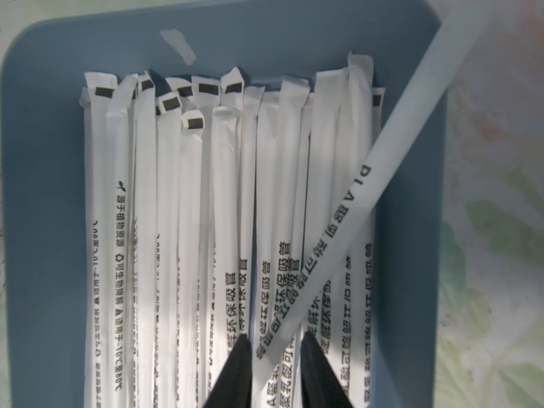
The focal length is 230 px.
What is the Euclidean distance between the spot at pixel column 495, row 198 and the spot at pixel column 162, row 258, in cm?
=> Somewhere around 17.6 centimetres.
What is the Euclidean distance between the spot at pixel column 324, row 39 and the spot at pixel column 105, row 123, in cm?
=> Somewhere around 12.6 centimetres.
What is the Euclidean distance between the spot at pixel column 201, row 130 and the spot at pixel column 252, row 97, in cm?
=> Somewhere around 3.2 centimetres.
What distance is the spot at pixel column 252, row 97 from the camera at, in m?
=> 0.123 metres or so.
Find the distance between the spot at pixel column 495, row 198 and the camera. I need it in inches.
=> That's 4.6 inches.
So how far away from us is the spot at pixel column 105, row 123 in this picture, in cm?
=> Its depth is about 13.2 centimetres.
